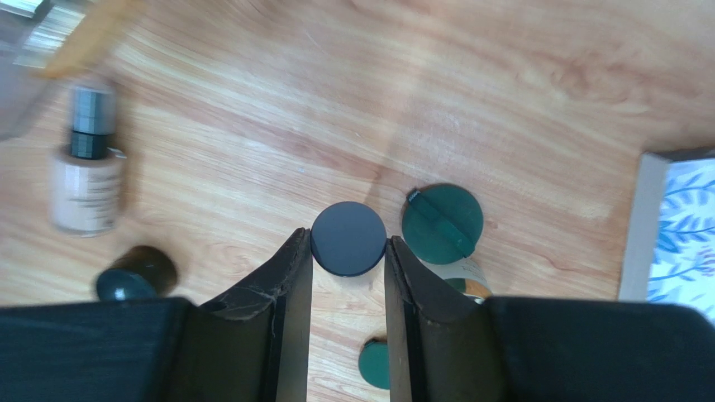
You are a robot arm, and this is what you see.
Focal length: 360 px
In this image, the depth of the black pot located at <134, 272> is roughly 23.9cm.
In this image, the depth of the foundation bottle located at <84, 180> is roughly 21.3cm.
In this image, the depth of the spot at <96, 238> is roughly 26.7cm.
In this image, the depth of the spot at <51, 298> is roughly 29.2cm.
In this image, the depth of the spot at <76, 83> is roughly 22.4cm.
